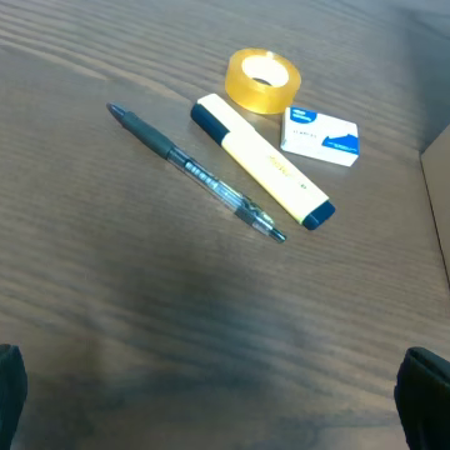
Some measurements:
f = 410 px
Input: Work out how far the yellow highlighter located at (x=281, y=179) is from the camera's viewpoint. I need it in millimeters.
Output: 252 mm
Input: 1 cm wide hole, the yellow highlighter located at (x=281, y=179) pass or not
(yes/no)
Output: no
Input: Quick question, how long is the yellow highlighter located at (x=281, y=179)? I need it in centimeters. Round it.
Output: 12 cm
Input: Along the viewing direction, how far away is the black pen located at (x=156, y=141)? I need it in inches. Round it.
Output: 10 in
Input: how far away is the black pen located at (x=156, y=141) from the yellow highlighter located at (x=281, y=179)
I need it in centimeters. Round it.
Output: 8 cm
